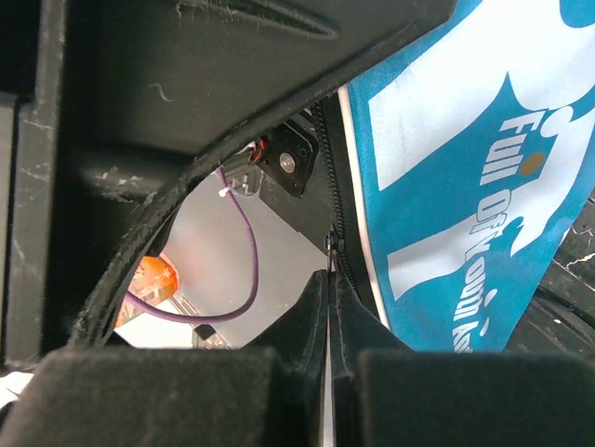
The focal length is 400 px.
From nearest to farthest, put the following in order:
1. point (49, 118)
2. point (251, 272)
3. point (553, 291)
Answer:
point (49, 118)
point (553, 291)
point (251, 272)

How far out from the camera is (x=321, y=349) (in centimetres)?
7.9

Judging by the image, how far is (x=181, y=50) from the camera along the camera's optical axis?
0.078 metres

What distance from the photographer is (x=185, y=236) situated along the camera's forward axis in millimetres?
662

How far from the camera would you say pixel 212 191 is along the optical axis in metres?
0.534

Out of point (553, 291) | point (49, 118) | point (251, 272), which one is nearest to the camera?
point (49, 118)

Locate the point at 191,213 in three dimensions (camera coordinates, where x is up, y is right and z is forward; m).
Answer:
(0.014, -0.156, 0.613)

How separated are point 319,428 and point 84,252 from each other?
0.185 ft

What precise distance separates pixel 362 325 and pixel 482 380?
61 millimetres

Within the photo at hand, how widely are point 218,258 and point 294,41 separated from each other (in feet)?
1.802

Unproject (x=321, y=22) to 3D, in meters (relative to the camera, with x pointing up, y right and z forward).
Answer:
(0.041, 0.005, 0.083)

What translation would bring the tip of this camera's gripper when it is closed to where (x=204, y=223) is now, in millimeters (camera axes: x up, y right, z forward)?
(22, -145, 445)

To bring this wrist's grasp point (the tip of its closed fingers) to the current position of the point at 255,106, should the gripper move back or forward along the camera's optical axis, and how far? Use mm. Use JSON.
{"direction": "back", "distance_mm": 64}

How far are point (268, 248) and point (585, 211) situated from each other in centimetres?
34.6

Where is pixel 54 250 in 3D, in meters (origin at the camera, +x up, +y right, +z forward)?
(-0.005, -0.043, 0.076)

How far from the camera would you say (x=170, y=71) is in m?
0.078

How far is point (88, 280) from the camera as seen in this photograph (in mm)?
86

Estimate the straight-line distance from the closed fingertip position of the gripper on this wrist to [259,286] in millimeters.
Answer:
417

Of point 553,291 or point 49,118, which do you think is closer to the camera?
point 49,118

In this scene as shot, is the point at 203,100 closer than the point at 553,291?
Yes

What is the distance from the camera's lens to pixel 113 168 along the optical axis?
0.079 metres

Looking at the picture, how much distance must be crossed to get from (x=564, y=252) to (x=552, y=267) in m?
0.016

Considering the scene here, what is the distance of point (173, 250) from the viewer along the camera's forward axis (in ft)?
2.399

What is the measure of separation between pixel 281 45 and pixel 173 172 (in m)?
0.034

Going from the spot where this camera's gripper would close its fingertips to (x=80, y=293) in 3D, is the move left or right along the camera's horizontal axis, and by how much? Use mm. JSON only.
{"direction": "left", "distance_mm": 56}

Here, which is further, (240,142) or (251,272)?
(251,272)

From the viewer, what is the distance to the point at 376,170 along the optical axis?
0.126 meters
